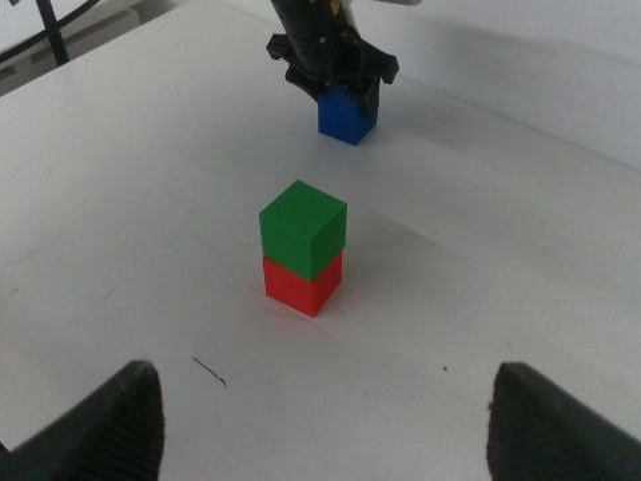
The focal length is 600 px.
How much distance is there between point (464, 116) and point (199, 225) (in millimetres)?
345

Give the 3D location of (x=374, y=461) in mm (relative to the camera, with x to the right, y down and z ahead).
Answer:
(38, 157, 433)

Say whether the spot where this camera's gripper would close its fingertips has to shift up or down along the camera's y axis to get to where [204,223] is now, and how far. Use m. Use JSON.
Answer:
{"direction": "up", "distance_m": 0.049}

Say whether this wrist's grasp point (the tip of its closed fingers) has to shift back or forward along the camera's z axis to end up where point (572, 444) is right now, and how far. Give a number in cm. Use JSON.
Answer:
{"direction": "back", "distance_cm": 3.0}

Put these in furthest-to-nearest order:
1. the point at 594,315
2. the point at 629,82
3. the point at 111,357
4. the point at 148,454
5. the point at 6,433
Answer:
1. the point at 629,82
2. the point at 594,315
3. the point at 111,357
4. the point at 6,433
5. the point at 148,454

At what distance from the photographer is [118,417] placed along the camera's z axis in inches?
3.59

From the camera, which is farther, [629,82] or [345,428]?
[629,82]

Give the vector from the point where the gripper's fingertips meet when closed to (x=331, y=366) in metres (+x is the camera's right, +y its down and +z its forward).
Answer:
(0.008, 0.068, 0.365)

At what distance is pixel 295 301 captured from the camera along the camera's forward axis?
0.515m

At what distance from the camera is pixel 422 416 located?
18.04 inches

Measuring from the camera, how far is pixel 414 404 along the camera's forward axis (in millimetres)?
464

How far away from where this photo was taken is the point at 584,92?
661 millimetres

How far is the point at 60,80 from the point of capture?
0.764 meters

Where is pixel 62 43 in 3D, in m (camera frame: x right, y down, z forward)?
(-0.384, -0.293, 0.884)

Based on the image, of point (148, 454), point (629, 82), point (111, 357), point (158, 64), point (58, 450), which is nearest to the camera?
point (58, 450)

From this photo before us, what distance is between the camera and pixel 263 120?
2.336ft

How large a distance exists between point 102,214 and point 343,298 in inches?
10.24

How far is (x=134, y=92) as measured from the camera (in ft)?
2.444

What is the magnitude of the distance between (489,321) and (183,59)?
1.744 feet

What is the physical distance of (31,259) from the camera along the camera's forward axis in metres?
0.554

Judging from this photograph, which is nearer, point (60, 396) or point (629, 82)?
point (60, 396)

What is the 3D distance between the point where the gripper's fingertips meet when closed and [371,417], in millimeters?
353

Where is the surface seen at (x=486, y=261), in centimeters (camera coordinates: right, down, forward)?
(15.3, 1.9, 56.8)

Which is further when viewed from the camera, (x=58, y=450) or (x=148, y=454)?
(x=148, y=454)

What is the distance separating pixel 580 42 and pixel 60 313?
1.866 feet

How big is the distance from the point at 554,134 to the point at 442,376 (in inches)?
14.34

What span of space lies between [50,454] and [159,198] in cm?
55.7
